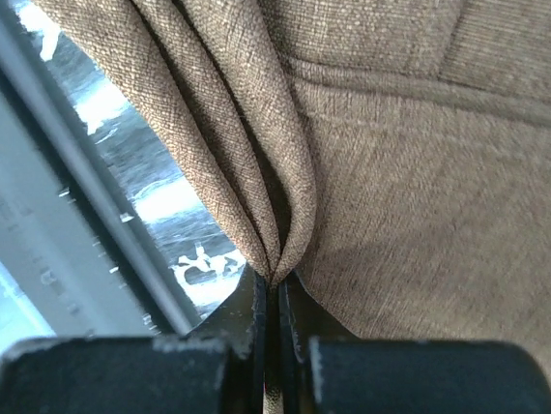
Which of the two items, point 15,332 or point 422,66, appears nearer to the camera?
point 422,66

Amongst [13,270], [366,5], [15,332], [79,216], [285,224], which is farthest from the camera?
[15,332]

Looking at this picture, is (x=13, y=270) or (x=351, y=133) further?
(x=13, y=270)

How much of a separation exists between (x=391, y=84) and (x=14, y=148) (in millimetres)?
196

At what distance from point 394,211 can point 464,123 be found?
31mm

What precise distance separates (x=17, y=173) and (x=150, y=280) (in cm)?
9.3

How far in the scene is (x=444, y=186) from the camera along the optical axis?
10.6 cm

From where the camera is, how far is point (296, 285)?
0.112 metres

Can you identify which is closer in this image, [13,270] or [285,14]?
[285,14]

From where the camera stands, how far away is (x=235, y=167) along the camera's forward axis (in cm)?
10.7

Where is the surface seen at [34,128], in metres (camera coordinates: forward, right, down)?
(0.189, -0.120, -0.039)

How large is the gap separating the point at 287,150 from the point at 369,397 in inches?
3.18

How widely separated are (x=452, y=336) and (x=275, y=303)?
66 mm

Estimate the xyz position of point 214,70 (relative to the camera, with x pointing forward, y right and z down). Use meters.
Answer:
(0.102, -0.016, -0.036)

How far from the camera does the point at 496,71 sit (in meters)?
0.093

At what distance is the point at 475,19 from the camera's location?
0.090 meters

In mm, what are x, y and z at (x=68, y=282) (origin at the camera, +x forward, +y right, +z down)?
(237, -131, 48)

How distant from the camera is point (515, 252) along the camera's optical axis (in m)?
0.108

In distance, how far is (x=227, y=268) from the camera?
17.2 cm

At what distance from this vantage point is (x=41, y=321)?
280 millimetres

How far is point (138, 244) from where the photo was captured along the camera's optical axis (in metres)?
0.207

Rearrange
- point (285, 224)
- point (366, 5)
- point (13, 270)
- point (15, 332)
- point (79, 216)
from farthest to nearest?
point (15, 332), point (13, 270), point (79, 216), point (285, 224), point (366, 5)

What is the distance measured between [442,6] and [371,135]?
3.5 centimetres
